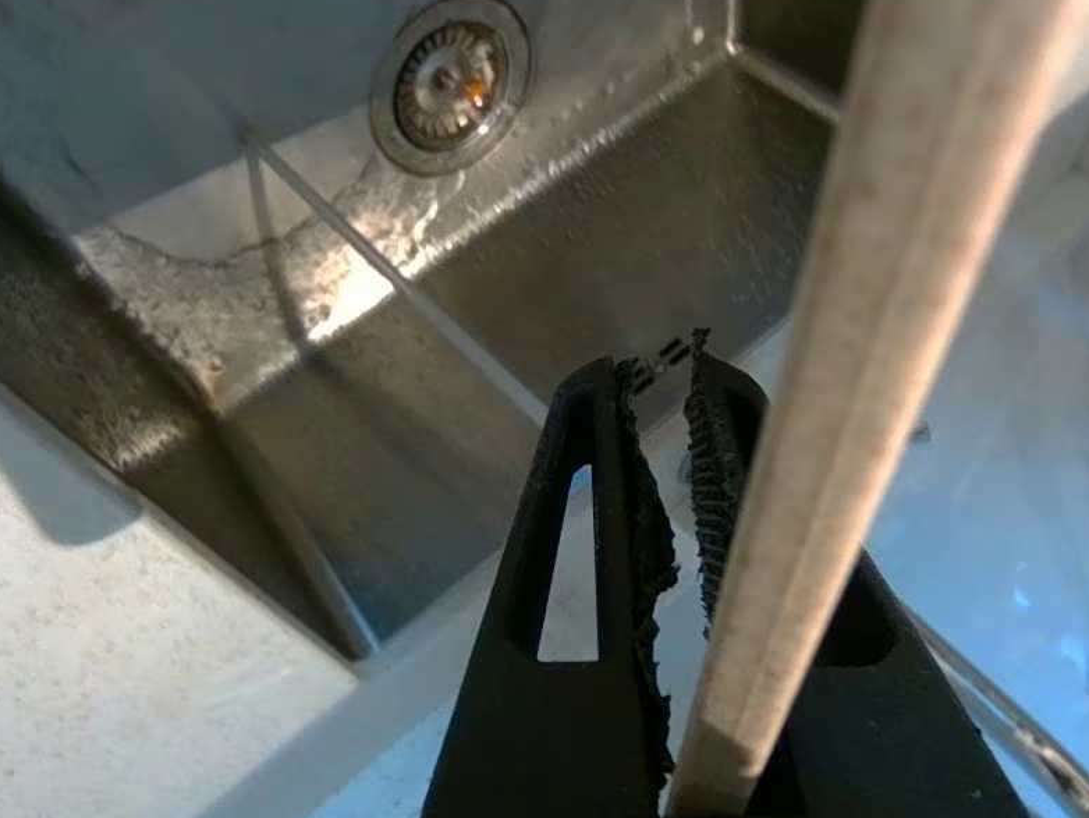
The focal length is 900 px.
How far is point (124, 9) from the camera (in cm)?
39.3
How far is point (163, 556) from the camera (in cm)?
30.8
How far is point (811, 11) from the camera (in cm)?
61.3
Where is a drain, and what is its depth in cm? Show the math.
Pixel: (450, 80)
Opposite edges: (402, 166), (500, 2)
Size in pixels = sqrt((500 - 402)^2 + (166 - 2)^2) = 191 px
True size ≈ 11.3 cm
Distance from the camera = focal length * true size / size in pixels = 900 * 11.3 / 191 = 53.2 cm
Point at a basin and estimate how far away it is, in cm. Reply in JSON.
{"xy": [73, 70], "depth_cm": 39.5}
